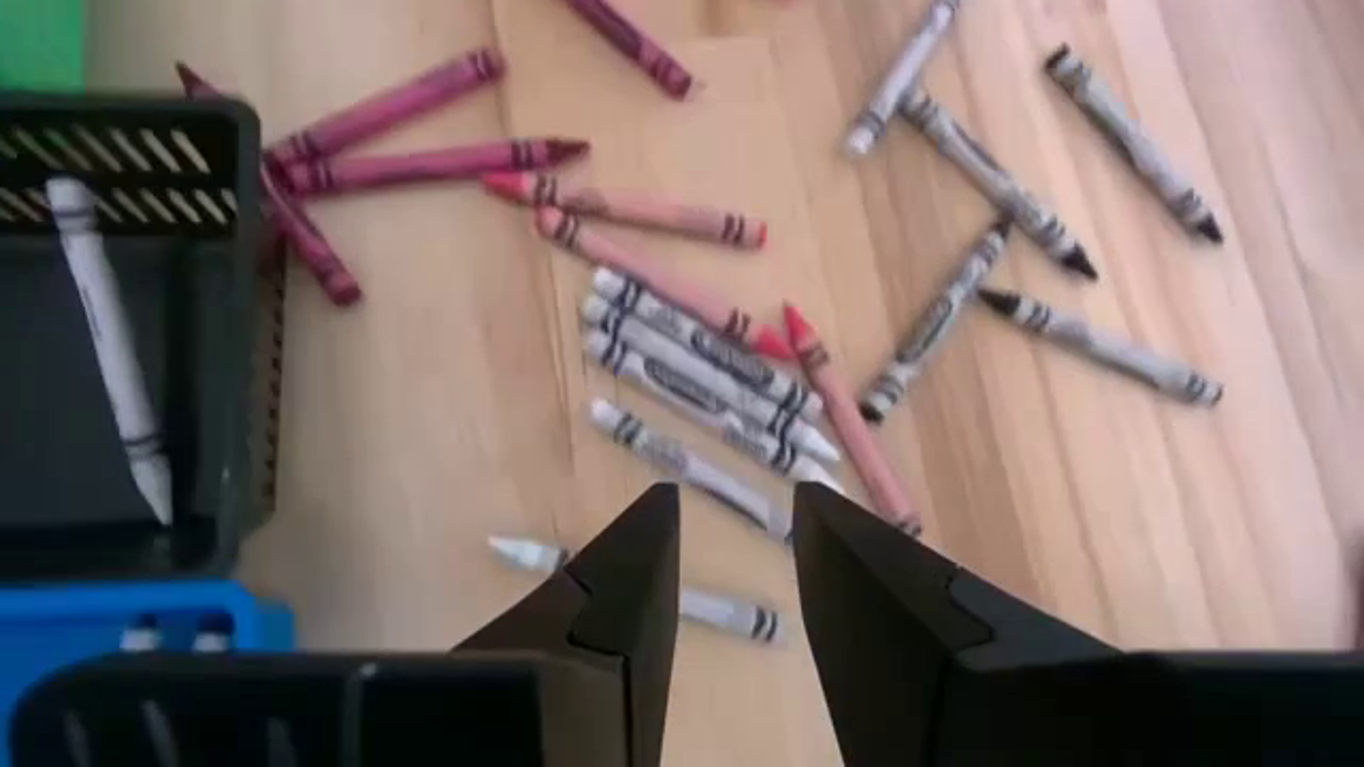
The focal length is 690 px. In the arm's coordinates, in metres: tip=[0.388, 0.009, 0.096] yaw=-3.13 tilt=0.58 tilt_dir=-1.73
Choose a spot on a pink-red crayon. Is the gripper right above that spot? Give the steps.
Pink-red crayon: pixel (538, 190)
Where the gripper would land: (678, 517)
Gap right in the image ~ -0.045 m
Gap up in the image ~ 0.100 m
Image right, in the arm's axes = (cos(yaw), sin(yaw)) = (cos(-3.13), sin(-3.13)) = (-1.000, -0.012)
Image up, in the arm's axes = (-sin(yaw), cos(yaw)) = (0.012, -1.000)
Move = gap right * image right + gap up * image up = -0.045 * (-1.000, -0.012) + 0.100 * (0.012, -1.000) = (0.046, -0.099) m
Target = tip + move = (0.388, 0.009) + (0.046, -0.099) = (0.434, -0.090) m
Distance to move = sqrt(0.046**2 + (-0.099)**2) = 0.109 m
Lined up (within 0.02 m)? 0.109 >= 0.02, so no
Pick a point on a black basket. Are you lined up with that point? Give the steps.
Black basket: pixel (163, 152)
Where the gripper would land: (678, 517)
Gap right in the image ~ -0.133 m
Gap up in the image ~ 0.088 m
Image right, in the arm's axes = (cos(yaw), sin(yaw)) = (cos(-3.13), sin(-3.13)) = (-1.000, -0.012)
Image up, in the arm's axes = (-sin(yaw), cos(yaw)) = (0.012, -1.000)
Move = gap right * image right + gap up * image up = -0.133 * (-1.000, -0.012) + 0.088 * (0.012, -1.000) = (0.134, -0.086) m
Target = tip + move = (0.388, 0.009) + (0.134, -0.086) = (0.522, -0.077) m
Distance to move = sqrt(0.134**2 + (-0.086)**2) = 0.159 m
Lined up (within 0.02 m)? 0.159 >= 0.02, so no
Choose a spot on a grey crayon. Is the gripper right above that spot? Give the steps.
Grey crayon: pixel (1058, 327)
Where the gripper would land: (678, 517)
Gap right in the image ~ 0.128 m
Gap up in the image ~ 0.063 m
Image right, in the arm's axes = (cos(yaw), sin(yaw)) = (cos(-3.13), sin(-3.13)) = (-1.000, -0.012)
Image up, in the arm's axes = (-sin(yaw), cos(yaw)) = (0.012, -1.000)
Move = gap right * image right + gap up * image up = 0.128 * (-1.000, -0.012) + 0.063 * (0.012, -1.000) = (-0.127, -0.065) m
Target = tip + move = (0.388, 0.009) + (-0.127, -0.065) = (0.261, -0.056) m
Distance to move = sqrt((-0.127)**2 + (-0.065)**2) = 0.143 m
Lined up (within 0.02 m)? 0.143 >= 0.02, so no
